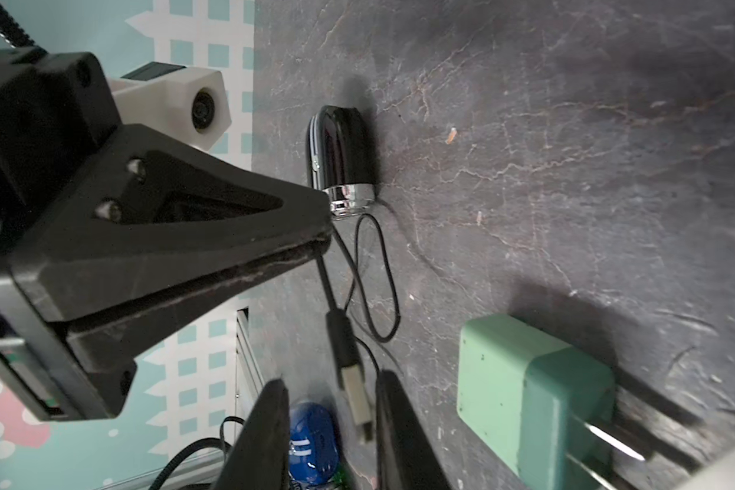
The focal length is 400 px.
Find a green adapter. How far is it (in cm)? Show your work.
Location: (535, 396)
Opposite edges: (505, 462), (603, 364)
Size in pixels = sqrt((603 - 505)**2 + (462 - 364)**2) = 139 px
Real size ~ 4.7 cm
Distance = focal length * real size / size in pixels = 400 * 4.7 / 139 = 13.5 cm
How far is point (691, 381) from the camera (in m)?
0.111
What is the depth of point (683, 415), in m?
0.113
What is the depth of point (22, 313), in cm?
10.2
